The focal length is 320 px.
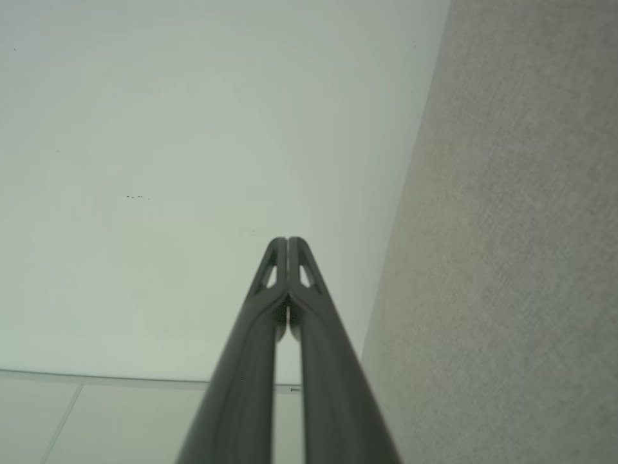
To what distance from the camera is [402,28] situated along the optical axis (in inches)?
19.20

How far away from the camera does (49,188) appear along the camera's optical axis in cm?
58.6

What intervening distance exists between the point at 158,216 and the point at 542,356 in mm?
631

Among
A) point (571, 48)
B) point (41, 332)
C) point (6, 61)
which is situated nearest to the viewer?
point (571, 48)

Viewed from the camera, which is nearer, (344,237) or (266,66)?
(266,66)

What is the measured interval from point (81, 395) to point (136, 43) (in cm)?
87.0

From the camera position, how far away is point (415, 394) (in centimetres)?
32.5

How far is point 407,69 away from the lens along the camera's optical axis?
0.522 metres

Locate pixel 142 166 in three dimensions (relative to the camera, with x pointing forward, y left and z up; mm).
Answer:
(587, 323, 127)

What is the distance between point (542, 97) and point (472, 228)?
3.60 inches

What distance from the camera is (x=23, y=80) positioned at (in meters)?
0.489

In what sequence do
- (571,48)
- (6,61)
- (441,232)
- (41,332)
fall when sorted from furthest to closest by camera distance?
(41,332) → (6,61) → (441,232) → (571,48)

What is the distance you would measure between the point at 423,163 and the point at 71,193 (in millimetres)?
644

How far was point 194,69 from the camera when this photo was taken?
1.662 feet

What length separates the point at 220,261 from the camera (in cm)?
68.4

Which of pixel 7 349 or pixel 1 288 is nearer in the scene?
pixel 1 288

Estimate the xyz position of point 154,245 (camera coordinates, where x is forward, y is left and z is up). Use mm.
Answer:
(651, 330, -30)

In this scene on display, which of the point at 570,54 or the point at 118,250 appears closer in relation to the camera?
the point at 570,54

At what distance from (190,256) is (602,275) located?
2.151 feet

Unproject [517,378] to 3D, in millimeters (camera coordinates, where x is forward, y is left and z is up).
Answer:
(189, -122, -86)

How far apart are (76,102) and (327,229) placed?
0.534m

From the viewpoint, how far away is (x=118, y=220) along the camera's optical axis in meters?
0.615

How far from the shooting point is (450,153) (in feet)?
0.853
